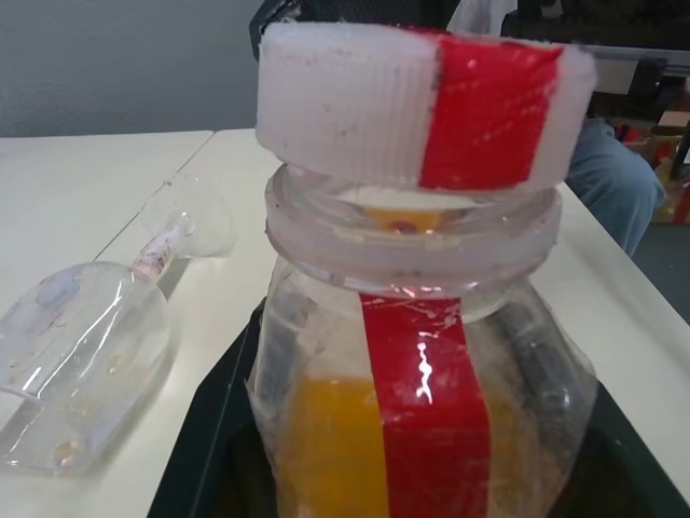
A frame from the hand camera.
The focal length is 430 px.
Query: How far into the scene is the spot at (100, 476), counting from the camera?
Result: Its depth is about 183 mm.
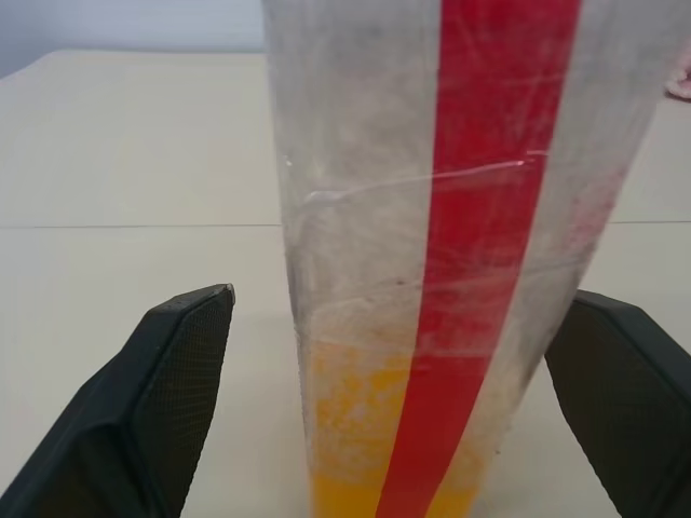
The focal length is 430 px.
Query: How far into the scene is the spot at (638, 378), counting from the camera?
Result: Its depth is about 64 mm.
